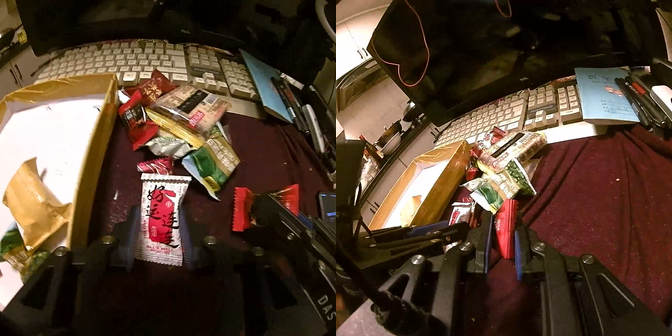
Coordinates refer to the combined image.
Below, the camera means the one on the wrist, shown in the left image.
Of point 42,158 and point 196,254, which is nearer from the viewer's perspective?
point 196,254

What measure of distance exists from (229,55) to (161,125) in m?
0.251

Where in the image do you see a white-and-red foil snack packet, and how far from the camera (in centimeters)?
[163,220], 11.3 centimeters

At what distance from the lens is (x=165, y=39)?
240mm

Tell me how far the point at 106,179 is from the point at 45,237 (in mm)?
80

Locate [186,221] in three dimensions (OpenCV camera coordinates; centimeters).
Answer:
(1.2, 3.4, 9.7)

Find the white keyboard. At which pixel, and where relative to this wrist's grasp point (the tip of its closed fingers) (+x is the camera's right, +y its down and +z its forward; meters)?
(134, 62), offset (-0.043, -0.205, 0.079)

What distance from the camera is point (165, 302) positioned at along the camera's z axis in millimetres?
94

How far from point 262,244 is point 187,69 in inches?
10.18

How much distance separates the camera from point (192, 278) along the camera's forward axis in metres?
0.107

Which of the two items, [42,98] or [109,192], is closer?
[109,192]

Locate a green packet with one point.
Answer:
[8,244]

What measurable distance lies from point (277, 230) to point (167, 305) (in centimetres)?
10.1

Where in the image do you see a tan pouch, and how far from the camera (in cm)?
[33, 204], 9.0 cm

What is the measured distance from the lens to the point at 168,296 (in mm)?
97

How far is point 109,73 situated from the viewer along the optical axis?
0.531 ft

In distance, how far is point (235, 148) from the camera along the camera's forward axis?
0.178 m

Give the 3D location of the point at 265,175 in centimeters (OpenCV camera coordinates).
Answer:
(11.9, 0.8, 16.5)

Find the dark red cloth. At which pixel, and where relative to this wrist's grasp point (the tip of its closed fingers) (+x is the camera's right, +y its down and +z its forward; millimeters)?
[263, 160], offset (130, -47, 46)

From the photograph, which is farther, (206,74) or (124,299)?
(206,74)

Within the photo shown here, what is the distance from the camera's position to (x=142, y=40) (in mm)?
235

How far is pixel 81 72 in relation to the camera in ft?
0.635
